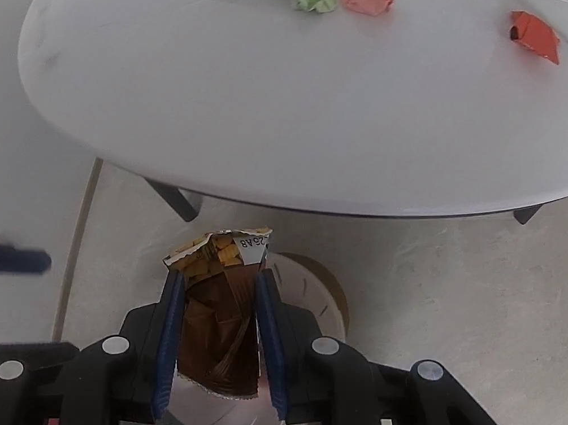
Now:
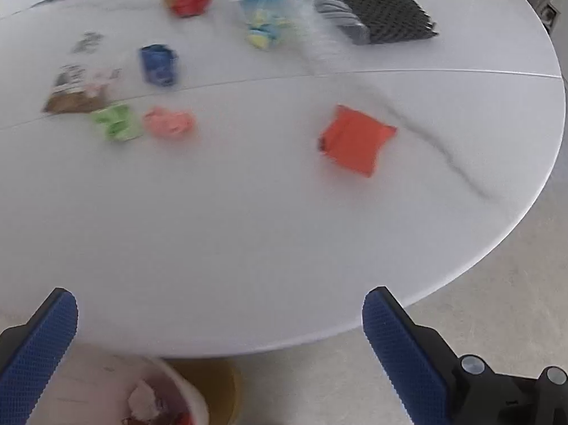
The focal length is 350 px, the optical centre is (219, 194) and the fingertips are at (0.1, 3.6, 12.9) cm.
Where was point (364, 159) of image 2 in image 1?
[550, 52]
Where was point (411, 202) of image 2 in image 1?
out of view
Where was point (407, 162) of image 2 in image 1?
out of view
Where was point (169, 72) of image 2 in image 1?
out of view
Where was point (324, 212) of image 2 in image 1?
[522, 93]
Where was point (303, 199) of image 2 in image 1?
[503, 79]
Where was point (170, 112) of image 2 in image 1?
out of view
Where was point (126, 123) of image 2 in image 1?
out of view
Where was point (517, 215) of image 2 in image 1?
out of view
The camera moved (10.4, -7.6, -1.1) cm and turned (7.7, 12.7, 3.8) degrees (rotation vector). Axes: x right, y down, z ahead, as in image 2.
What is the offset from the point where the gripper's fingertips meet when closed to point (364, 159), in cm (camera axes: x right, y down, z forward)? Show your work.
In image 1: (550, 52)
Lens distortion: too large to triangulate
Estimated depth ~ 23.8 cm
Right of the camera ~ 10.6 cm
Down from the camera ~ -2.6 cm
From the fingertips = (right, down, depth) - fingertips = (10.6, -2.6, 23.8) - (0.1, 3.6, 12.9) = (10.5, -6.2, 10.9) cm
If I closed now, would that point be between the fingertips? no
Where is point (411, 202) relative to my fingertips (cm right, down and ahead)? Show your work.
In image 1: out of view, so can't triangulate
Estimated depth ~ 23.9 cm
Right of the camera ~ 14.8 cm
Down from the camera ~ 0.6 cm
From the fingertips = (right, down, depth) - fingertips = (14.8, 0.6, 23.9) - (0.1, 3.6, 12.9) = (14.7, -3.0, 11.0) cm
If I closed now, would that point be between the fingertips? no
